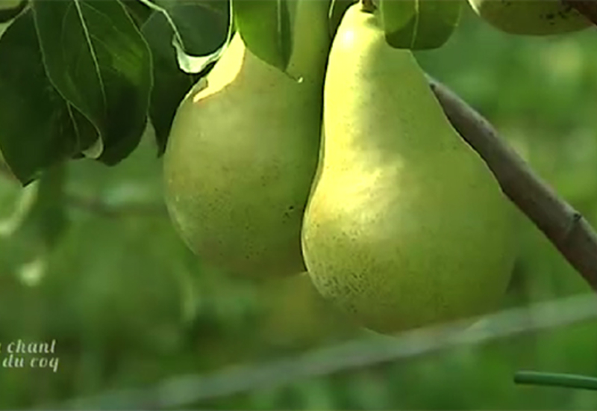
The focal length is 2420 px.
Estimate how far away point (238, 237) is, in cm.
84.6
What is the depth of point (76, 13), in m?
0.87
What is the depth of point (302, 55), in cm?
85.6
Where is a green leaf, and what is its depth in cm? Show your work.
Position in the image: (165, 78)
Edge pixels: (159, 13), (162, 153)
Size in pixels = √((162 - 159)² + (153 - 13)²) = 140 px
Actual size ≈ 5.3 cm
Distance = focal length · actual size / size in pixels = 2420 · 5.3 / 140 = 91.6 cm
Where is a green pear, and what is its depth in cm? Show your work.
Position in the image: (401, 195)
Edge pixels: (349, 9), (434, 320)
Size in pixels = √((434 - 349)² + (320 - 9)²) = 322 px
Actual size ≈ 10.9 cm
Distance = focal length · actual size / size in pixels = 2420 · 10.9 / 322 = 81.9 cm
